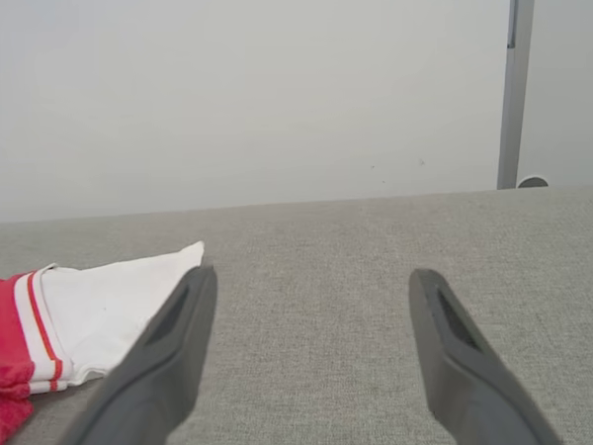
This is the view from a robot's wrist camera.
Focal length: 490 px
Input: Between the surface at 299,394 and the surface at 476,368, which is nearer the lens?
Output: the surface at 476,368
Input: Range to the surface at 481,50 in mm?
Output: ~556 mm
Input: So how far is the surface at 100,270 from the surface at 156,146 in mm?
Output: ~341 mm
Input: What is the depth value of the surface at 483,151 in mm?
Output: ~606 mm
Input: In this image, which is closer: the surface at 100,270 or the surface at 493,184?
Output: the surface at 100,270
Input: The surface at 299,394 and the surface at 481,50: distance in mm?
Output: ~475 mm
